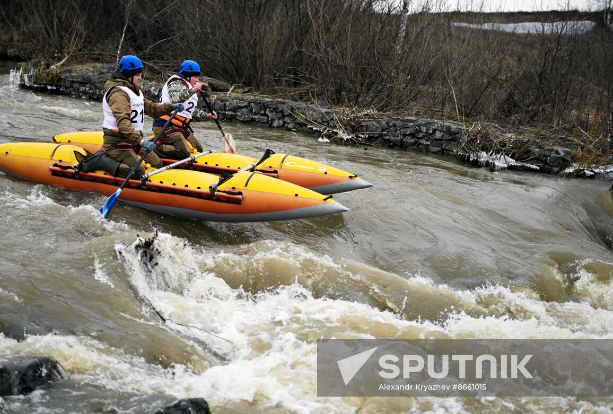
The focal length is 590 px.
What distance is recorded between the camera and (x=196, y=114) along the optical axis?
519 inches

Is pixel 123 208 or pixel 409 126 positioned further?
pixel 409 126

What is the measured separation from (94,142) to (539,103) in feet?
34.0

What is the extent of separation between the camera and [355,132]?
42.3 ft

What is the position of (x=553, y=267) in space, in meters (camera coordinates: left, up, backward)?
(-2.80, -0.68, -6.82)

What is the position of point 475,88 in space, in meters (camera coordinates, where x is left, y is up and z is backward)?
(-3.98, 2.79, -14.05)

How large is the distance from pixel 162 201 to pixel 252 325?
265 cm

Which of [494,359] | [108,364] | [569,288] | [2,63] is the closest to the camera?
[108,364]

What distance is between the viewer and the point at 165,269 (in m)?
5.12

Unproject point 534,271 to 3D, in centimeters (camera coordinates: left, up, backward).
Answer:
(-249, -71, -658)

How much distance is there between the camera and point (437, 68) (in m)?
14.2

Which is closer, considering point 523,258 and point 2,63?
point 523,258

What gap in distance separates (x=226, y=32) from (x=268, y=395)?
1341cm

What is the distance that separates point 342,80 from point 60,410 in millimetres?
11907

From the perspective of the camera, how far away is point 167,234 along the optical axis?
5670mm

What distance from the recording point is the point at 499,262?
6.79 meters

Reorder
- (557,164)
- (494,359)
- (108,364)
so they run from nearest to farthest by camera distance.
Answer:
(108,364) → (494,359) → (557,164)

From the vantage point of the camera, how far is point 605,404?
4113 millimetres

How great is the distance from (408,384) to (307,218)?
138 inches

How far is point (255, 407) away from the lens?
11.8ft

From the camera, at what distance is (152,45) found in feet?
56.2

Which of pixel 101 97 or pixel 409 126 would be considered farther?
pixel 101 97

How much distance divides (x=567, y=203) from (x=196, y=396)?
7.87 metres
